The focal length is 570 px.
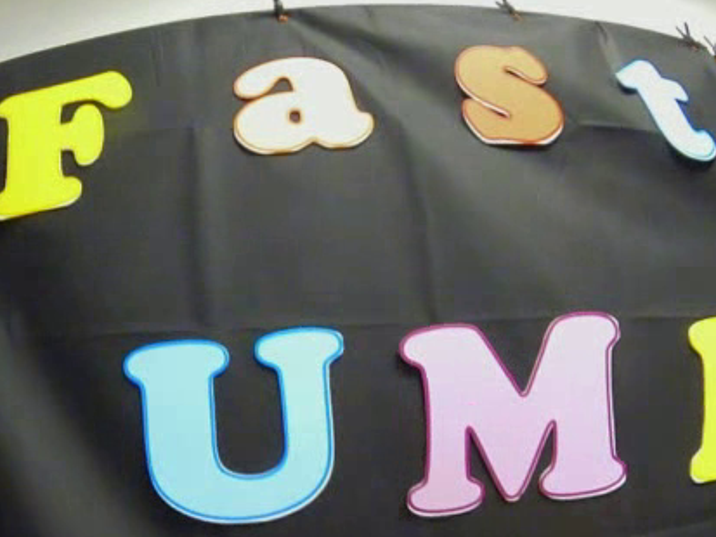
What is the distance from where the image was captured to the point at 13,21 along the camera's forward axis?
112.9cm

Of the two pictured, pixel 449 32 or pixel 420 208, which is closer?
pixel 420 208

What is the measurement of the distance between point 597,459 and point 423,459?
27.8 centimetres

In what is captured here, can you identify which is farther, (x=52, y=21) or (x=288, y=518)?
(x=52, y=21)

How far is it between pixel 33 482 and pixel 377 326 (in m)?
0.584

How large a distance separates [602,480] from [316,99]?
831mm

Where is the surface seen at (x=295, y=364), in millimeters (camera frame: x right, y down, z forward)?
(-89, 158, 791)

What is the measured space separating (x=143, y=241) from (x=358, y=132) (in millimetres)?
420

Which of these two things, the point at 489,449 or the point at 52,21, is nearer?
the point at 489,449

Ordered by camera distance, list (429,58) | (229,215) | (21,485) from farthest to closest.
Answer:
(429,58), (229,215), (21,485)

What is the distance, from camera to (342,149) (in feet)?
3.066

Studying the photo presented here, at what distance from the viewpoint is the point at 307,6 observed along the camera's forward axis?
42.14 inches

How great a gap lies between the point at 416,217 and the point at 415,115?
226 mm

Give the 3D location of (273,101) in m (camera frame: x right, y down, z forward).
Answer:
(-0.129, -0.344, 0.963)

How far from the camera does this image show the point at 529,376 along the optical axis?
31.07 inches

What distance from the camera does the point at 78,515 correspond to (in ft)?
2.138

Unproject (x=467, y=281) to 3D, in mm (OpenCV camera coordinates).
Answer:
(169, 16, 844)

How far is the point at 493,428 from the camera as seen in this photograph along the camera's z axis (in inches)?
29.93

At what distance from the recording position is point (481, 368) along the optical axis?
2.605ft

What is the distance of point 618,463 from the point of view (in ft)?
2.422

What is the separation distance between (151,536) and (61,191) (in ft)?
2.251

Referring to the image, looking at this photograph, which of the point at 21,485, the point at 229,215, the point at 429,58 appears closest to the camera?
the point at 21,485

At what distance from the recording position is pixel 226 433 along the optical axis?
747mm
